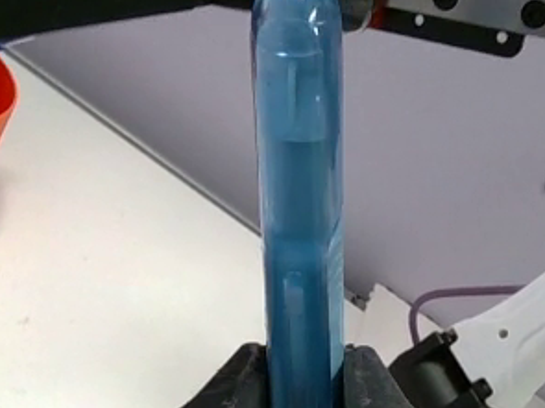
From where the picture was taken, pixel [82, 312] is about 55 cm away.
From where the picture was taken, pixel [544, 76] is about 69 cm away.
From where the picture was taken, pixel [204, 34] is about 78 cm away.
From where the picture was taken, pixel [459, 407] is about 46 cm away.
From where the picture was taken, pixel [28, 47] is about 84 cm away.
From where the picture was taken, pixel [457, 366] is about 48 cm away.
